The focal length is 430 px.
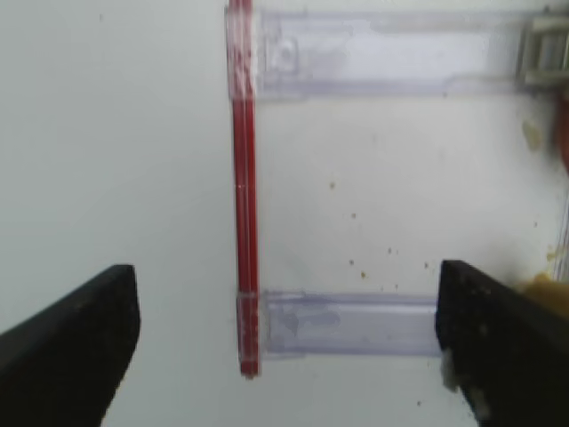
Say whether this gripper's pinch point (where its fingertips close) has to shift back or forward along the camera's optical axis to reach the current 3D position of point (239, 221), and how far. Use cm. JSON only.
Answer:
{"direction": "forward", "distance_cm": 10.8}

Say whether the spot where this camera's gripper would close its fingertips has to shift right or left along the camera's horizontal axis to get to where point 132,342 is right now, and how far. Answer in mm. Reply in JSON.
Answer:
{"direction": "left", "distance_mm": 42}

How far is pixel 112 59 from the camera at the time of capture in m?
0.210

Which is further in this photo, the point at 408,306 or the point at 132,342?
the point at 408,306

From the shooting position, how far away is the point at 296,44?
8.04 inches

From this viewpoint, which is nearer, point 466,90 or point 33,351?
point 33,351

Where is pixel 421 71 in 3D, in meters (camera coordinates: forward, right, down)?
(0.205, 0.064, -0.057)

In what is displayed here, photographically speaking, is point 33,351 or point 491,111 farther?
point 491,111

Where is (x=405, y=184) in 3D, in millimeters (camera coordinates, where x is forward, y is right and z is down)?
(220, 61, -4)

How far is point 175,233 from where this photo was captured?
0.764ft

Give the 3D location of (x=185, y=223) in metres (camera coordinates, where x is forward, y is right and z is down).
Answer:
(0.231, -0.053, 0.016)

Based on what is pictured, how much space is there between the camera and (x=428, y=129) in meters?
0.212

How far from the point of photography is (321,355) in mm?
249

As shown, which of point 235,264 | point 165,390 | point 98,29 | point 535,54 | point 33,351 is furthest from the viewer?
point 165,390

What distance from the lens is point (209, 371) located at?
0.256 metres

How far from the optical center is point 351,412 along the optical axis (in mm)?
259

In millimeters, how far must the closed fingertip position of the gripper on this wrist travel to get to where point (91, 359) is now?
51

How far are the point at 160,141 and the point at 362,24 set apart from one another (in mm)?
112

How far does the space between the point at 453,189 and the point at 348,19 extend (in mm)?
97

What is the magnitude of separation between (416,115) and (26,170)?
0.200 metres

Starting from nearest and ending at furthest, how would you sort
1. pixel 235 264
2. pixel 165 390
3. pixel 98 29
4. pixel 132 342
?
pixel 132 342
pixel 98 29
pixel 235 264
pixel 165 390

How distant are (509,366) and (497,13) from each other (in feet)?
0.543

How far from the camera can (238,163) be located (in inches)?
8.69

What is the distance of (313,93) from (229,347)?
14.9cm

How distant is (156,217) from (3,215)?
8.3cm

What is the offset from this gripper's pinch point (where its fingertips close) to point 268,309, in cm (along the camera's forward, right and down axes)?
(12.2, -1.0, 3.7)

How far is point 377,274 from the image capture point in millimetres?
234
